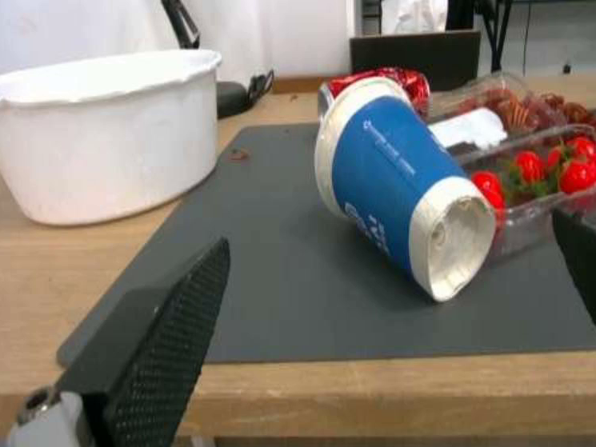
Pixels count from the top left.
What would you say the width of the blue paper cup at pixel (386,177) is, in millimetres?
Best guess: 69 millimetres.
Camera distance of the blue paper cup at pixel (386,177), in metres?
Looks like 0.238 metres.
